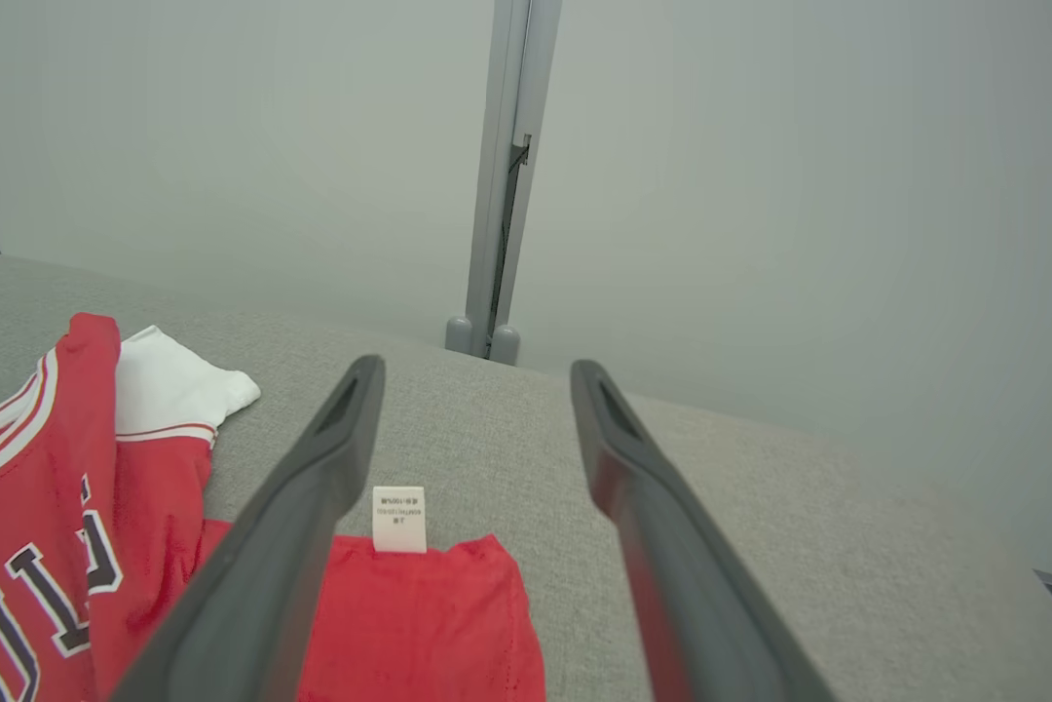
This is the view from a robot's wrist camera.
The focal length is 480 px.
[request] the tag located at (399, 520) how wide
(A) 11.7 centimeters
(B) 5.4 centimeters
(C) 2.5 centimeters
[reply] C
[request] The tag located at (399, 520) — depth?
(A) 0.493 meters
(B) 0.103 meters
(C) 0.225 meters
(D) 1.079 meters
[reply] C
